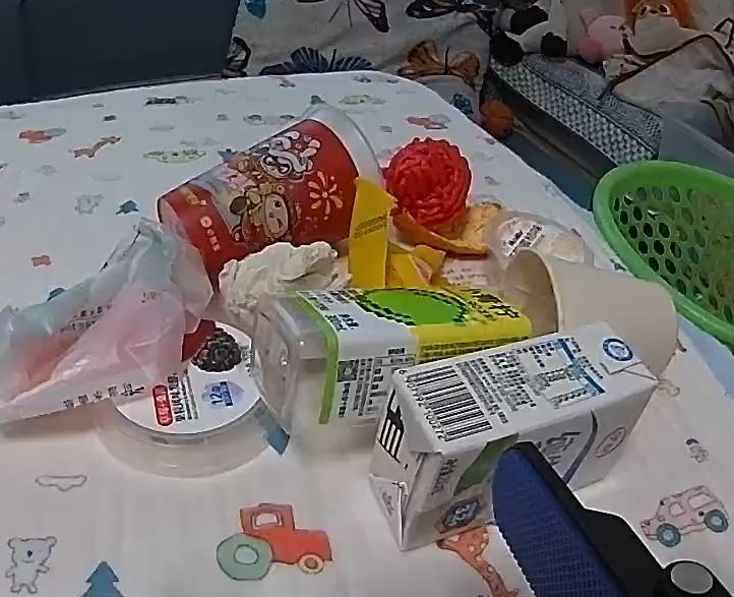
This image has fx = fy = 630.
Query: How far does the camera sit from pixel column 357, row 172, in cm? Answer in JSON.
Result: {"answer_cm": 35.3}
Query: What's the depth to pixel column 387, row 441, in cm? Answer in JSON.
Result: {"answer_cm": 23.5}
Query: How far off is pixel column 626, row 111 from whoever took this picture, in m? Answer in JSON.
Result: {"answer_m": 1.126}
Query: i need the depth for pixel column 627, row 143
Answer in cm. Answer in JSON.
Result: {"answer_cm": 110.7}
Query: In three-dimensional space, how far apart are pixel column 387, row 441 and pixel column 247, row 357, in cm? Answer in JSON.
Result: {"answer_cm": 8.7}
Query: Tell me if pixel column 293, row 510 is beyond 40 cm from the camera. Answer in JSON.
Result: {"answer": false}
